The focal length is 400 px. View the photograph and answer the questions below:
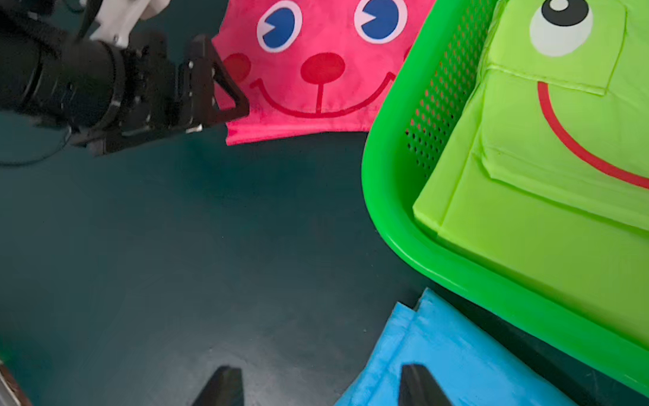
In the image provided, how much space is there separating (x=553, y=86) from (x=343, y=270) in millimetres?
196

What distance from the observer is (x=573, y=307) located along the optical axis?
0.230 metres

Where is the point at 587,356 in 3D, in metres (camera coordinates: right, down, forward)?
(0.128, 0.069, 0.210)

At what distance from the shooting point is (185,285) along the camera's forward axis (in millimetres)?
361

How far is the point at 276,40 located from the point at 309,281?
22.5 centimetres

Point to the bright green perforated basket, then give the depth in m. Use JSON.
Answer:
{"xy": [406, 201], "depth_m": 0.264}

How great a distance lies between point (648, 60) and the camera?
0.863 feet

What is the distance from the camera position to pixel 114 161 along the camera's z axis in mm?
420

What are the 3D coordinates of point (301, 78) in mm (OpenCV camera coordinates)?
(-23, -114, 378)

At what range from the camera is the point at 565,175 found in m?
0.255

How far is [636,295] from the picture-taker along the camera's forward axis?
0.742 feet

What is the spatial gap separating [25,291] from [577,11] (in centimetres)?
53.8

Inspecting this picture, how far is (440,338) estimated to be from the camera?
284mm

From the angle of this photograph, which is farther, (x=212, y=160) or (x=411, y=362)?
(x=212, y=160)

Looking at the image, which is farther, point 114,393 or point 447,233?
point 114,393

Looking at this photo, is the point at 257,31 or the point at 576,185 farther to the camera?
the point at 257,31

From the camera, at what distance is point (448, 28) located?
26.6cm

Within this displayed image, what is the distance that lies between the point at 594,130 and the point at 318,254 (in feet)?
0.694
